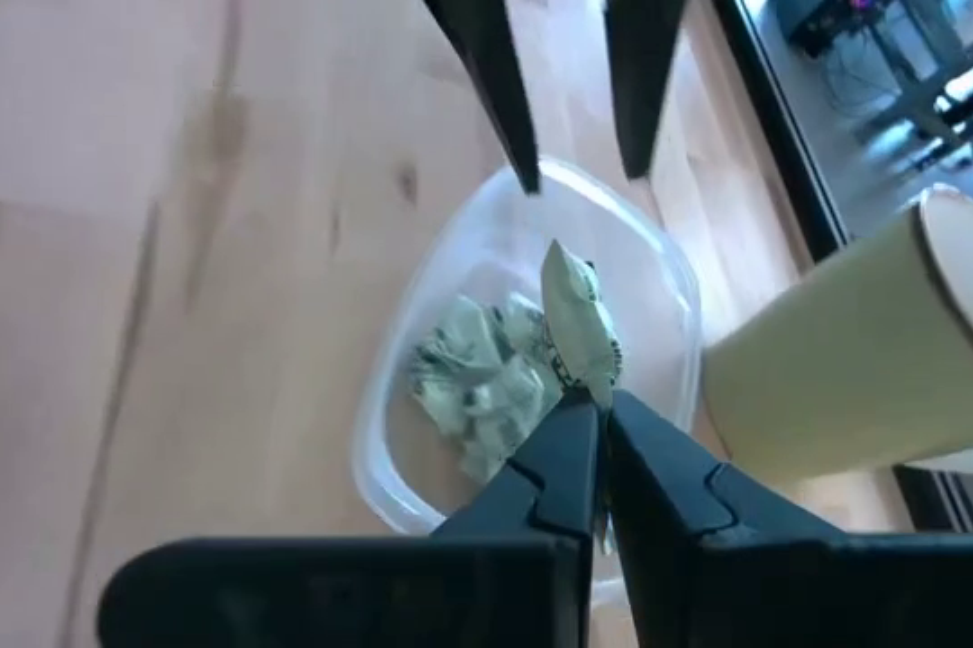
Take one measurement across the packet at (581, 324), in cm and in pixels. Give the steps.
True size ≈ 1.3 cm
Opposite edges: (546, 335), (608, 316)
Size in pixels = √((608 − 546)² + (335 − 316)²) = 65 px
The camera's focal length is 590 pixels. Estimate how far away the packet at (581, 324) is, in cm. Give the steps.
Distance = focal length × true size / size in pixels = 590 × 1.3 / 65 = 11.8 cm
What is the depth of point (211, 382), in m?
0.169
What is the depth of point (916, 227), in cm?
19.6
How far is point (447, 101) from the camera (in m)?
0.275
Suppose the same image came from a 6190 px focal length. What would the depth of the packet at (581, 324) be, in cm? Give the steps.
Distance = focal length × true size / size in pixels = 6190 × 1.3 / 65 = 123.8 cm
